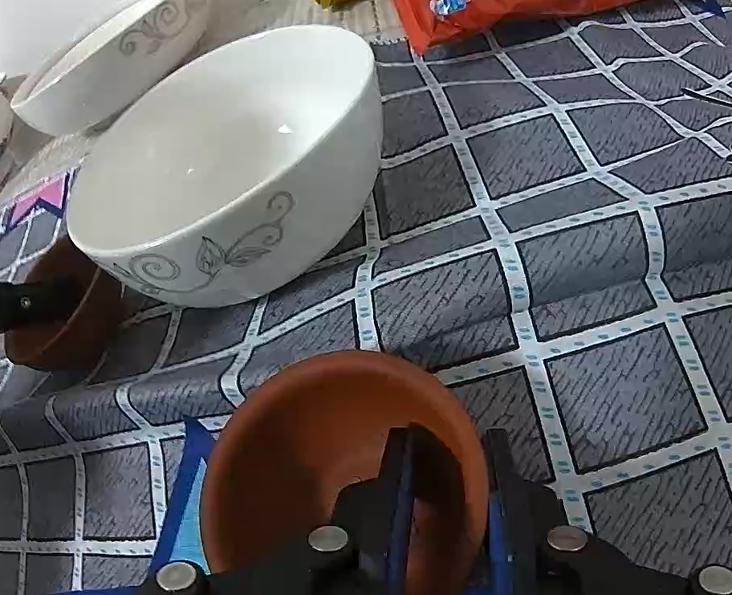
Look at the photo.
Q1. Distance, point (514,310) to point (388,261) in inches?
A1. 1.7in.

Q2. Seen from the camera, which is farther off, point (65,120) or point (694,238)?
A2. Point (65,120).

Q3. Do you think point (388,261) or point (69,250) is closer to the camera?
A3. Point (388,261).

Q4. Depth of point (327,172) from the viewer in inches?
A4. 5.3in.

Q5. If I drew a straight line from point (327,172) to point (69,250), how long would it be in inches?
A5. 5.8in.

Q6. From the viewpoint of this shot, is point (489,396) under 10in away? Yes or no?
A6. Yes.

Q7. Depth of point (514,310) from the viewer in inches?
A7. 5.2in.

